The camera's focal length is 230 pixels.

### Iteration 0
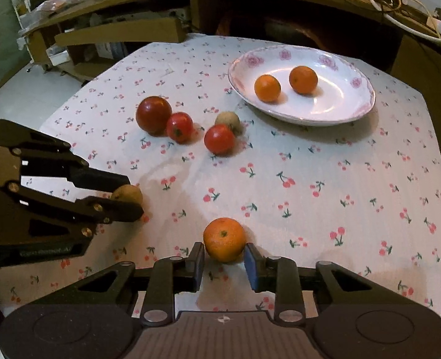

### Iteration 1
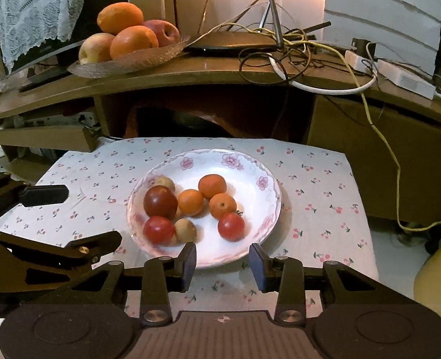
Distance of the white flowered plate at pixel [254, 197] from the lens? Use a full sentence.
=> Relative to the camera, the white flowered plate at pixel [254, 197] sits at a depth of 27.9 centimeters.
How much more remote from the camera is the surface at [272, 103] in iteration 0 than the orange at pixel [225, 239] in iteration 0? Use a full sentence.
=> The front-to-back separation from the orange at pixel [225, 239] in iteration 0 back to the surface at [272, 103] in iteration 0 is 11.8 centimeters.
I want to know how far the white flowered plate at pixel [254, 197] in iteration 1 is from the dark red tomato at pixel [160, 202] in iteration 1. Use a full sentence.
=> Measured in 3D, the distance from the white flowered plate at pixel [254, 197] in iteration 1 to the dark red tomato at pixel [160, 202] in iteration 1 is 11.2 centimeters.
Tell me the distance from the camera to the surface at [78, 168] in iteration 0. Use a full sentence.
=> Seen from the camera, the surface at [78, 168] in iteration 0 lies at a depth of 15.9 centimeters.
